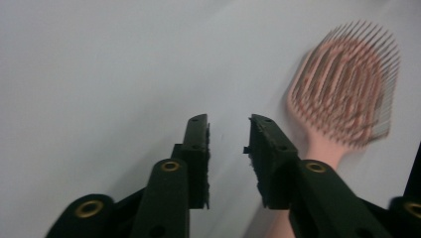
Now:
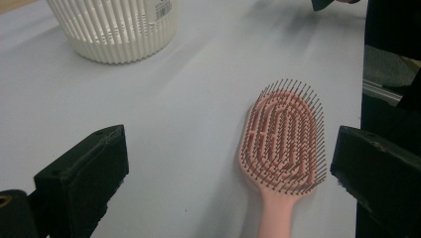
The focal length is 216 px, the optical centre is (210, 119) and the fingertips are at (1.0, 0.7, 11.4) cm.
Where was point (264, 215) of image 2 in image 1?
[308, 157]
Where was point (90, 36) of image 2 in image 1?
out of view
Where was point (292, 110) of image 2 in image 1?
[359, 61]
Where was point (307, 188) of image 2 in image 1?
[360, 144]
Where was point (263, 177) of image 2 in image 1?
[313, 121]
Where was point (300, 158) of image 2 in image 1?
[358, 112]
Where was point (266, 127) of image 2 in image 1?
[324, 75]
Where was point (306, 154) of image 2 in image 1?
[365, 110]
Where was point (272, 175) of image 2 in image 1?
[324, 122]
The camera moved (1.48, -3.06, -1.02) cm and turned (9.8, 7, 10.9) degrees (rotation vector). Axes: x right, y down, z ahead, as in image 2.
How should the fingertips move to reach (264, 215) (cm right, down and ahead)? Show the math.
Same point in image 1: (308, 157)
Lens distortion: small
Corrected for the turn = (308, 157) rotated by (-9.8, -7, -10.9) degrees = (290, 177)
Disparity in y = 177 − 215 = -38 px
Pixels from centre = 177 − 119 = 58 px
Depth = (focal length × move down − pixels from centre × move ahead) / disparity = (216 × (-3.06) − 58 × (-1.02)) / (-38) = (-660.96 − (-59.16)) / (-38) = -601.8 / (-38) = 15.8 cm
Right of the camera = (x − centre x) × depth / focal length = (264 − 210) × 15.8 / 216 = 4.0 cm
Down from the camera = (y − centre y) × depth / focal length = (215 − 119) × 15.8 / 216 = 7.0 cm
From the fingertips = (right, down, depth) − fingertips = (4.0, 7.0, 15.8) − (1.0, 0.7, 11.4) = (3.0, 6.3, 4.4) cm
If I closed now, would that point be between the fingertips? no
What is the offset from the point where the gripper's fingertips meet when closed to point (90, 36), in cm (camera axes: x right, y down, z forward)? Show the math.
Same point in image 1: out of view, so can't triangulate
Depth by eye ≈ 23.2 cm
Right of the camera = (x − centre x) × depth / focal length = (90 − 210) × 23.2 / 216 = -12.9 cm
Down from the camera = (y − centre y) × depth / focal length = (36 − 119) × 23.2 / 216 = -8.9 cm
From the fingertips = (right, down, depth) − fingertips = (-12.9, -8.9, 23.2) − (1.0, 0.7, 11.4) = (-13.9, -9.6, 11.8) cm
If I closed now, would that point be between the fingertips? no
